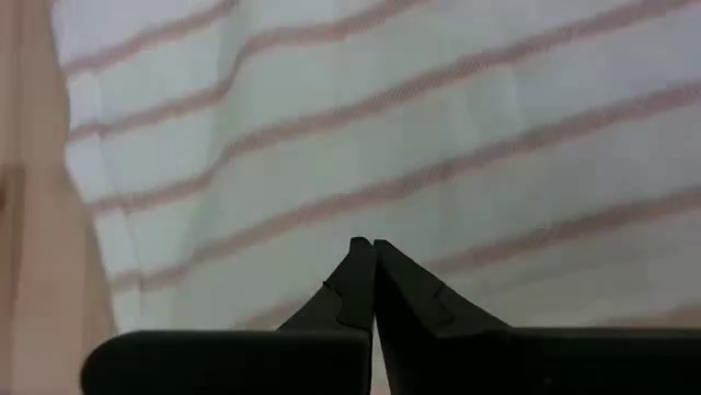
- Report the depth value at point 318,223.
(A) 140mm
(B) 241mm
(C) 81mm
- A
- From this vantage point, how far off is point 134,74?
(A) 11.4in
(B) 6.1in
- B
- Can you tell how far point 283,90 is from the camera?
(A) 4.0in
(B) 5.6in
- B
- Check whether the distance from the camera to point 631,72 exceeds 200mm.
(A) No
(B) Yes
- A
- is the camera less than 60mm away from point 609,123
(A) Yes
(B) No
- B
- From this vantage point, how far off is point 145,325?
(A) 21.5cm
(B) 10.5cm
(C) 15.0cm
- C
